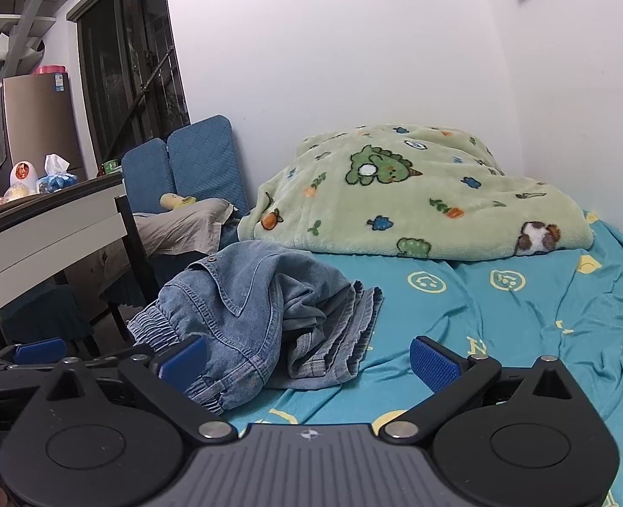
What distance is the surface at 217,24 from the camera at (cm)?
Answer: The surface at 217,24 sits about 113.1 centimetres away.
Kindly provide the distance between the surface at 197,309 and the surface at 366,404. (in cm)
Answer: Looks like 22.2 centimetres.
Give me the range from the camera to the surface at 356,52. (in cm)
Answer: About 108.3 centimetres.
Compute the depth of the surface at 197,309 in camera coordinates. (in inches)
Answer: Around 14.2 inches.
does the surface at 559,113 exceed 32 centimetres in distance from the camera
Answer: Yes
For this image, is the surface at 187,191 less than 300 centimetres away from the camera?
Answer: Yes
